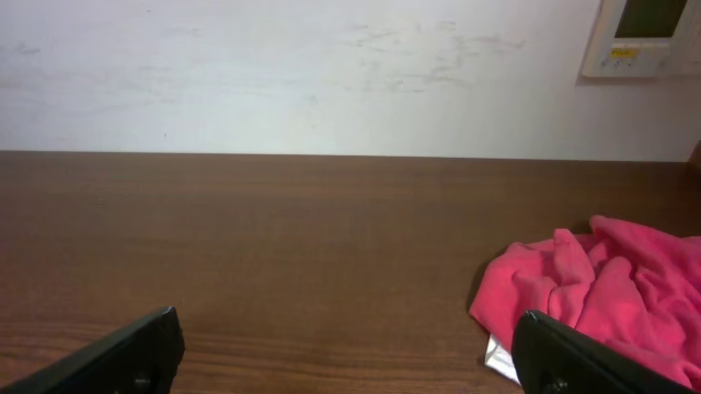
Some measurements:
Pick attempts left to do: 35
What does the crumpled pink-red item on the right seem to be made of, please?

It seems to be made of soft fabric.

In this image, which is closer: the brown wooden table at (284, 241) or the scuffed white wall at (307, 76)?

The brown wooden table, by the look of it.

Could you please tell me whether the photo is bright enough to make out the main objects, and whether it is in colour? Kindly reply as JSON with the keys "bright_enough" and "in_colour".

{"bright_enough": true, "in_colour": true}

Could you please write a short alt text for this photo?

A gripper's two dark fingers reach over a brown wooden surface with a crumpled pink-red cloth on the right and a white wall behind.

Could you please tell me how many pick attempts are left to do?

There are 35 pick attempts left to do.

